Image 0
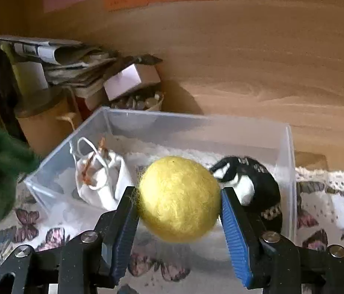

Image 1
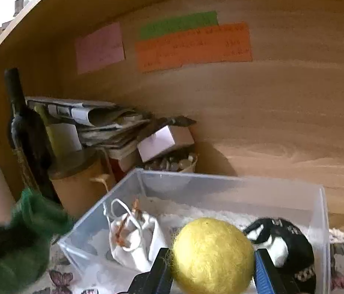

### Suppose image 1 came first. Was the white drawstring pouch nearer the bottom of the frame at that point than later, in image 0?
yes

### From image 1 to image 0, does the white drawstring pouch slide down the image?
no

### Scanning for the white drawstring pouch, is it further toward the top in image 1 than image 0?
no

